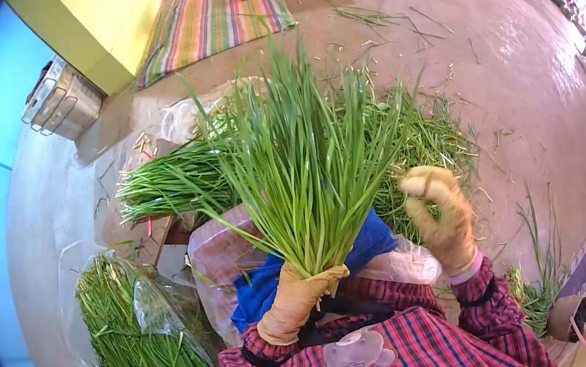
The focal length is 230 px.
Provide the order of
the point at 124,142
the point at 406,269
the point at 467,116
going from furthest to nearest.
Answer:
the point at 124,142 → the point at 467,116 → the point at 406,269

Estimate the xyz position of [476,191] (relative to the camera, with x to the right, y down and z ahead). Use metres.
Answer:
(0.752, 0.033, 0.719)

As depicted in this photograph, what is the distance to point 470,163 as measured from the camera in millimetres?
760

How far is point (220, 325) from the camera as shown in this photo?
36.6 centimetres

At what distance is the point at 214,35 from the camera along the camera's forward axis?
3.591ft

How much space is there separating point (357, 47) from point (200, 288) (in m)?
1.17

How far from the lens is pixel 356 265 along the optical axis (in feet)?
1.08

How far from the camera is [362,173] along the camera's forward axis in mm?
270

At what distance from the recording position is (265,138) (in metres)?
0.31

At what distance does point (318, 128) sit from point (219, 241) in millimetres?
253

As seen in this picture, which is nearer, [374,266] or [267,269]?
[374,266]

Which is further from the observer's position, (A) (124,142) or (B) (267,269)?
(A) (124,142)

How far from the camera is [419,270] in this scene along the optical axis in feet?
1.11

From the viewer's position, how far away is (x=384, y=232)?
1.193 feet

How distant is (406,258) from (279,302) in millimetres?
217

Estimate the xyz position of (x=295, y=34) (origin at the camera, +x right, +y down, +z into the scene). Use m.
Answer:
(0.008, -0.776, 1.017)

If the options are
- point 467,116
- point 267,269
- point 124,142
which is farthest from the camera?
point 124,142

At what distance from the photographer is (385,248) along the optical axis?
0.34 m

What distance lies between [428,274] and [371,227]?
15.0 cm

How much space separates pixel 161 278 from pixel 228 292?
41.8 cm

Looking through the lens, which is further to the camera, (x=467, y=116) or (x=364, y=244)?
(x=467, y=116)

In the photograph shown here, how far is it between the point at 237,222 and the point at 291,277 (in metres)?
0.15

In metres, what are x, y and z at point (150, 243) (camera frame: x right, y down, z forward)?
(-0.417, 0.172, 0.557)
